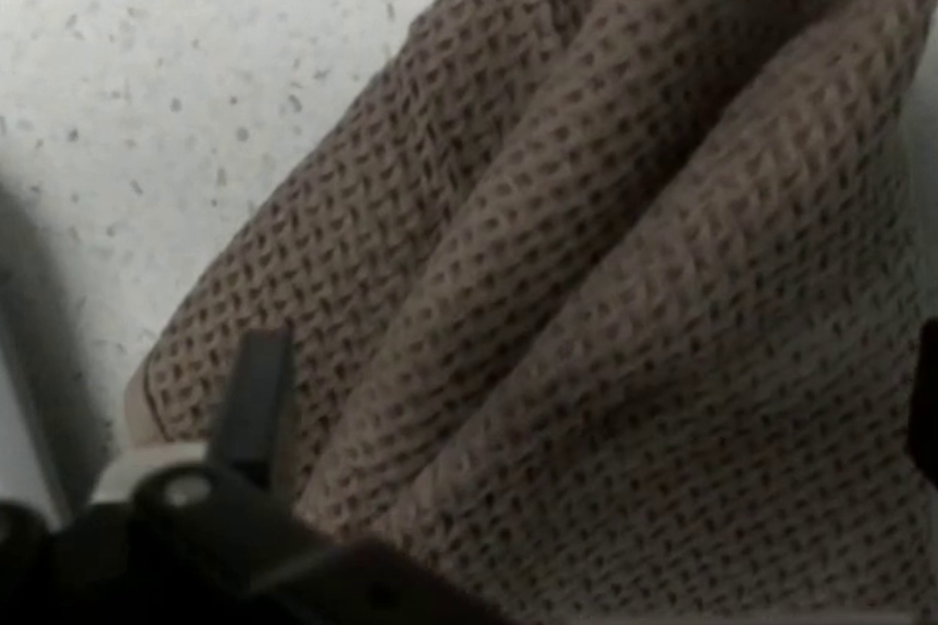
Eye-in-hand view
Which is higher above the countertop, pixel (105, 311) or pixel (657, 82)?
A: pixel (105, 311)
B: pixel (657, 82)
B
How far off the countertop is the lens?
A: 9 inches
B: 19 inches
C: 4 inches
A
